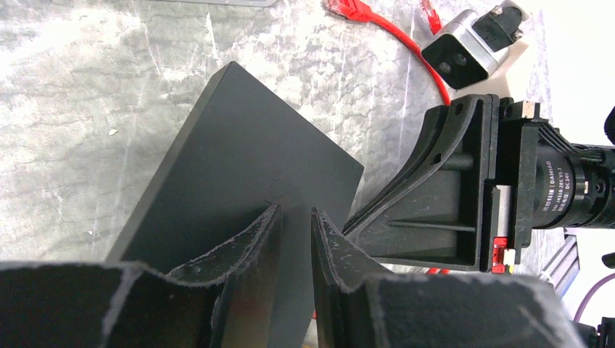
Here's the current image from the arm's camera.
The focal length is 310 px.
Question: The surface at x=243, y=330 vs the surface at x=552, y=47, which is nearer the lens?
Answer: The surface at x=243, y=330

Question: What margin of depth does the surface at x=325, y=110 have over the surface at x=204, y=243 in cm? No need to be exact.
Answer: Around 8 centimeters

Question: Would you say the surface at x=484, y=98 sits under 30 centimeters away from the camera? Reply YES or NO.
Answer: YES

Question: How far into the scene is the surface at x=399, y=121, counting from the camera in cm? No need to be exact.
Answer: Around 26 centimeters

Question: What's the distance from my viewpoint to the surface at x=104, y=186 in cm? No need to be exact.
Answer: Around 13 centimeters

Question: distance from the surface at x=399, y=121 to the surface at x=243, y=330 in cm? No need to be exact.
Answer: Around 22 centimeters

